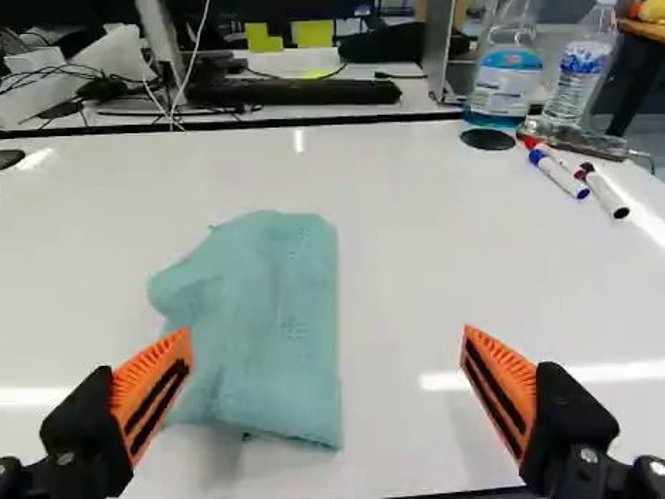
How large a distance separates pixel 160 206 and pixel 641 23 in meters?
2.666

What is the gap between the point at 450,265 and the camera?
1.171 feet

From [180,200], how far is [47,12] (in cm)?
47.6

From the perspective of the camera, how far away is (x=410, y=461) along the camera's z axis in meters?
0.213

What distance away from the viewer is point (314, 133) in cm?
62.4

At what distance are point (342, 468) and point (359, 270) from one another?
0.607 feet

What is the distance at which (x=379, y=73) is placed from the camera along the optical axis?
0.870 meters

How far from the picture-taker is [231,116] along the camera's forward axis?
0.672 meters

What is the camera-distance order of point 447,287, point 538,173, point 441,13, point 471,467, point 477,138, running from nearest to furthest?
point 471,467
point 447,287
point 538,173
point 477,138
point 441,13

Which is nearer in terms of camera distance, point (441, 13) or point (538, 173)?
point (538, 173)

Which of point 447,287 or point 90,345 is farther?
point 447,287

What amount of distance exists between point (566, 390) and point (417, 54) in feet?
3.502

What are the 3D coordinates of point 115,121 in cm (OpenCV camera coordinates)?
(-42.6, -25.2, 65.8)

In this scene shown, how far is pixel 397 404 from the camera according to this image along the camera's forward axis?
0.242m

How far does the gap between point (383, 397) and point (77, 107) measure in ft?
2.762

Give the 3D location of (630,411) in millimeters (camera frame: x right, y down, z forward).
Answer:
(213, 116, 240)

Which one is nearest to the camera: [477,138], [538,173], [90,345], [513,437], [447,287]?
[513,437]

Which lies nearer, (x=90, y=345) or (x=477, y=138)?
(x=90, y=345)

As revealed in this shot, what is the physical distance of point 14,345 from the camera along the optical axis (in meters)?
0.268

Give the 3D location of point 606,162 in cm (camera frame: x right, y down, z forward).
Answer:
(42.3, -13.4, 53.6)

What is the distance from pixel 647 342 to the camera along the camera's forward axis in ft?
0.933

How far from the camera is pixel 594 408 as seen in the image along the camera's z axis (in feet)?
0.373

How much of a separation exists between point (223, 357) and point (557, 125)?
68.1 cm
